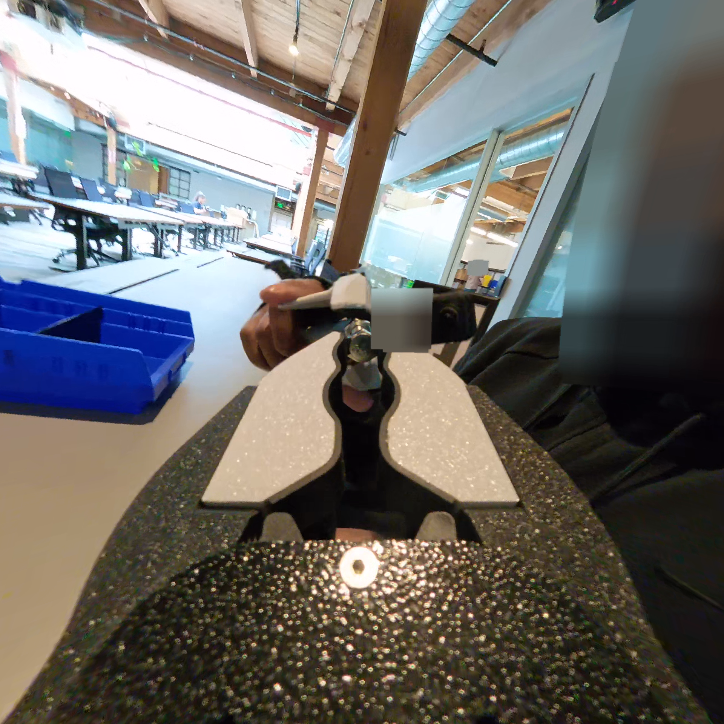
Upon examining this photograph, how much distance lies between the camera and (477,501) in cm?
6.4

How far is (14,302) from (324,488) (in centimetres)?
71.6

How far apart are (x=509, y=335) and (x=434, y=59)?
4.916 meters

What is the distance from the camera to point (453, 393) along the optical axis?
3.70 inches

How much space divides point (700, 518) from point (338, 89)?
5940 mm

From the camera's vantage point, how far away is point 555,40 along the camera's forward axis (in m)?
2.151

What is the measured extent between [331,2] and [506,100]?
244.4cm

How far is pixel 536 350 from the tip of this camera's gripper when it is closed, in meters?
0.295

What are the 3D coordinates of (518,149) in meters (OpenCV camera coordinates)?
(1.376, -1.875, 2.675)

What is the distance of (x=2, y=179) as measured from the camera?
4.290 meters

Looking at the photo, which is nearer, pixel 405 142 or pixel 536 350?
pixel 536 350

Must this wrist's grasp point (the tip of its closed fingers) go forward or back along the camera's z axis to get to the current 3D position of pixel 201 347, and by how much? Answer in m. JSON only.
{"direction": "forward", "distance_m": 0.550}

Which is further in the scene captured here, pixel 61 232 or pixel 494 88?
pixel 61 232

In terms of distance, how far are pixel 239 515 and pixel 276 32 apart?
20.006 ft

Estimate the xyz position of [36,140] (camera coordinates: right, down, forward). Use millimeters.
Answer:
(-5188, -3532, 4834)

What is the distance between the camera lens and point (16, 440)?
334 mm

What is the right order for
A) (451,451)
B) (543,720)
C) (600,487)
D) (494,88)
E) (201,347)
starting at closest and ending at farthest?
(543,720), (451,451), (600,487), (201,347), (494,88)

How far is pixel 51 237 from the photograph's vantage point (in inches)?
175.24

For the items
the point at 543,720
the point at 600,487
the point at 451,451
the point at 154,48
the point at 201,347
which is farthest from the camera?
the point at 154,48

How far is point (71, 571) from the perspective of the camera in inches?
9.43

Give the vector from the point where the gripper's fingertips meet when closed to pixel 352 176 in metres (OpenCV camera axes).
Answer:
(-0.050, -0.958, 1.442)

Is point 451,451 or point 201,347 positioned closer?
point 451,451

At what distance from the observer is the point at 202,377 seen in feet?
1.872

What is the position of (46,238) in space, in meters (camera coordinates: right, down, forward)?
(-4.531, -1.777, 4.358)

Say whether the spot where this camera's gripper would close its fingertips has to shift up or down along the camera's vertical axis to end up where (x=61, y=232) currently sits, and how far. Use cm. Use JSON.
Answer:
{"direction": "up", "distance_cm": 202.0}

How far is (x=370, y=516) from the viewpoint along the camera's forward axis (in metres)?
0.350

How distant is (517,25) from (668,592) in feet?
13.053
